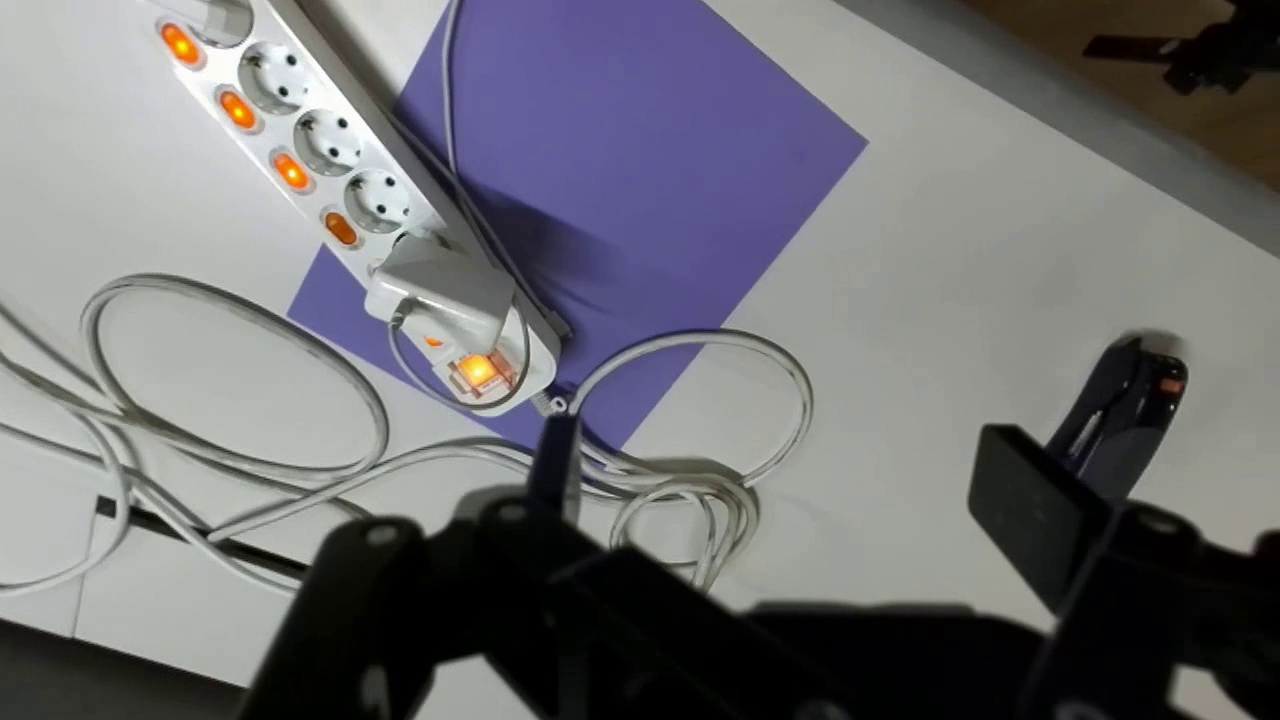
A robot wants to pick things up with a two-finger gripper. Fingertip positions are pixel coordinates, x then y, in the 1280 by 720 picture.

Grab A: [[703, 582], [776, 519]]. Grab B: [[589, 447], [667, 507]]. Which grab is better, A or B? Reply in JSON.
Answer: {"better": "B", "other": "slips"}

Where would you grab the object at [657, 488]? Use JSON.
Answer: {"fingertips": [[679, 507], [727, 466]]}

